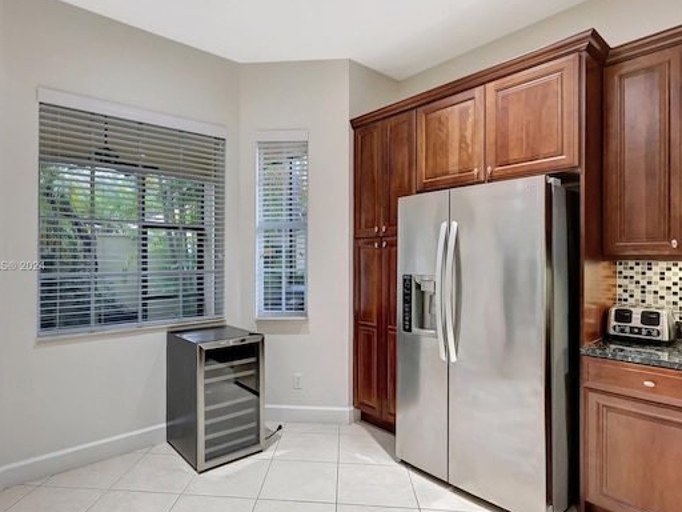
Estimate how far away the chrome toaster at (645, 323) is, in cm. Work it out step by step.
Edges: (607, 318), (675, 327)
Physical size ≈ 36.2 cm
Apparent size = √((675 − 607)² + (327 − 318)²) = 69 px
Focal length ≈ 390 px
Depth = focal length × physical size ÷ apparent size = 390 × 36.2 ÷ 69 = 204.6 cm
